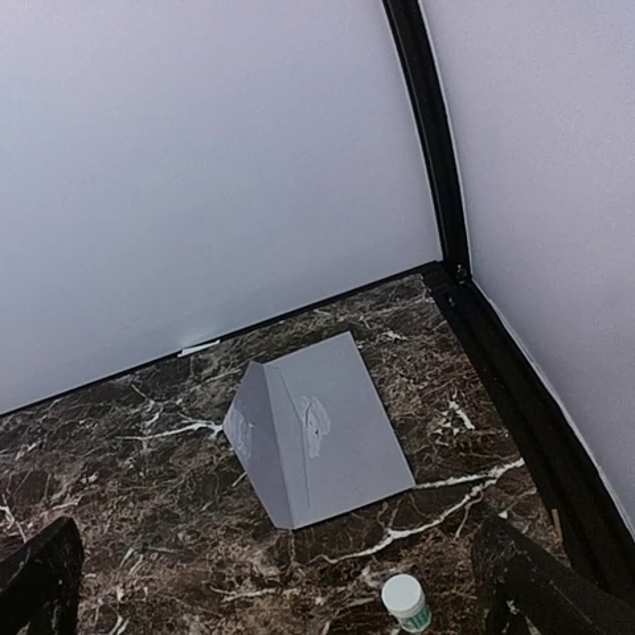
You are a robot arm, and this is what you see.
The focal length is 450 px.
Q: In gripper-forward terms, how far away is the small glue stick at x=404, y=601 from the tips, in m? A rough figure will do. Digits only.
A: 0.06
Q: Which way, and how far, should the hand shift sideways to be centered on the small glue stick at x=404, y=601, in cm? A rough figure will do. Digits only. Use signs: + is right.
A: +7
